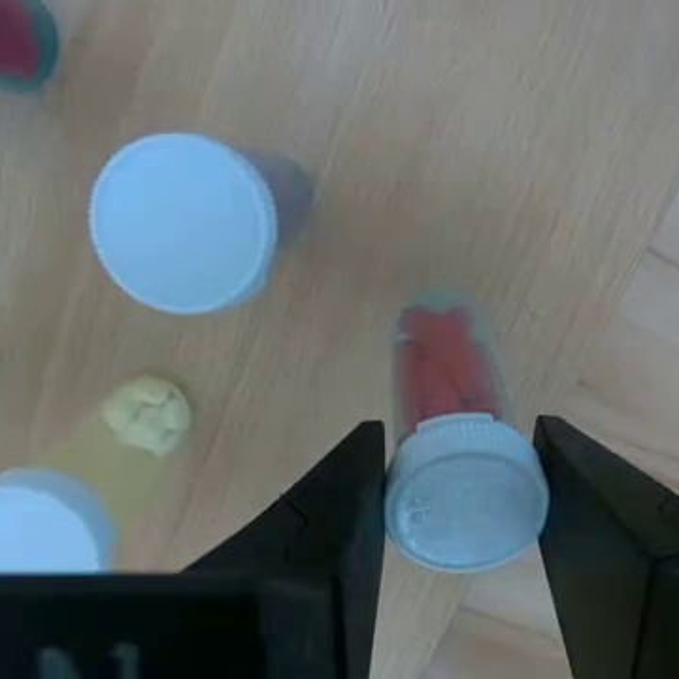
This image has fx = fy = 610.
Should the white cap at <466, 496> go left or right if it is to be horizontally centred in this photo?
left
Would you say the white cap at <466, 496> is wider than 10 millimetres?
yes
